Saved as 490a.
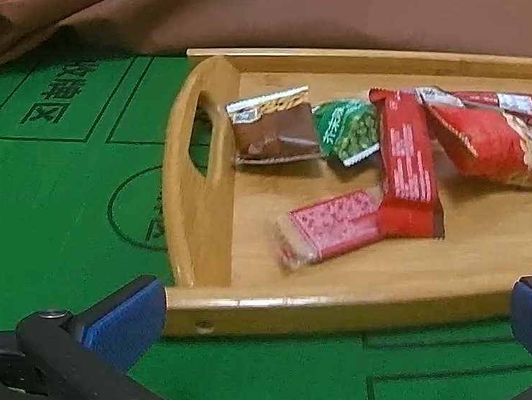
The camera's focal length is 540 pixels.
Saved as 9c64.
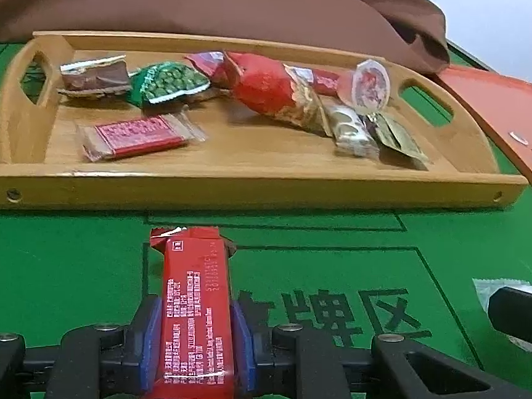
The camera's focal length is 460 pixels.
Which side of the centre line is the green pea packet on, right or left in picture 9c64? left
